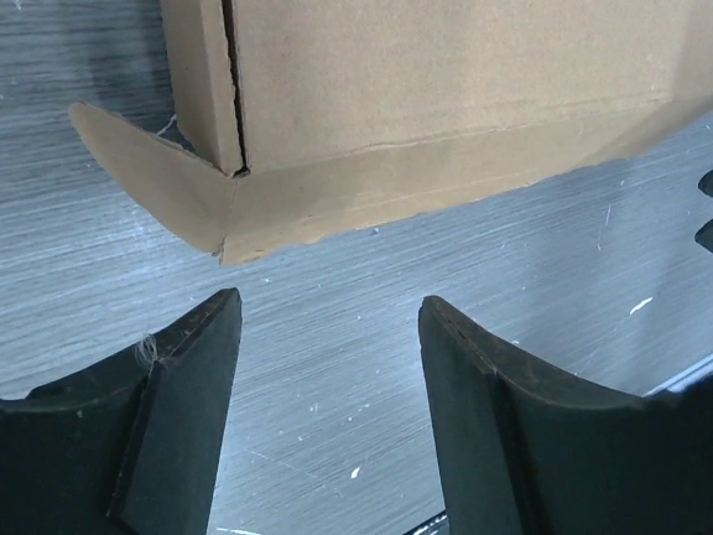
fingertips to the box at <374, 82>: 6.4 centimeters.
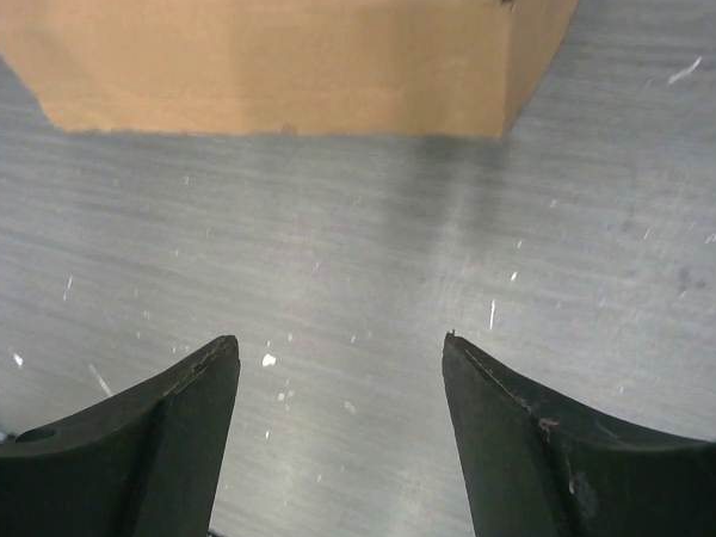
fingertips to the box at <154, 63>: 16.3 centimeters.
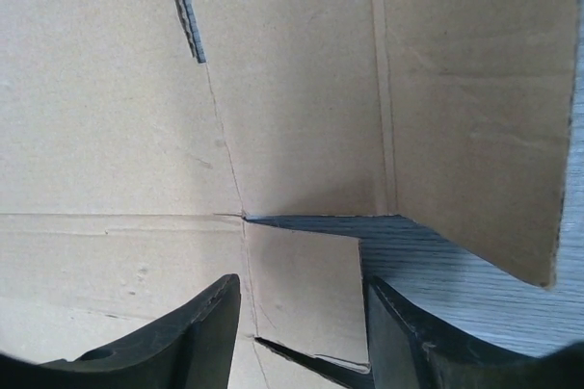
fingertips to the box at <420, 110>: 7.6 centimeters.
